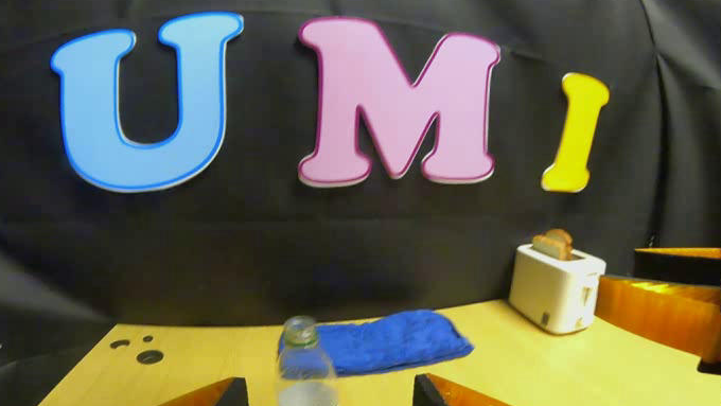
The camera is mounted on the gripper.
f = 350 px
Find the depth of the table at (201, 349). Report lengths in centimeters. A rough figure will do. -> 51 cm
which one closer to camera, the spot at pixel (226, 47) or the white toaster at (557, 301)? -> The spot at pixel (226, 47)
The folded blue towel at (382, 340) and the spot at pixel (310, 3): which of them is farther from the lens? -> The folded blue towel at (382, 340)
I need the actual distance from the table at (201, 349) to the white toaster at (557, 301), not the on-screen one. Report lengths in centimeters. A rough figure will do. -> 67 cm
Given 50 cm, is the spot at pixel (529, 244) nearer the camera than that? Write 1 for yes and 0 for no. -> 0
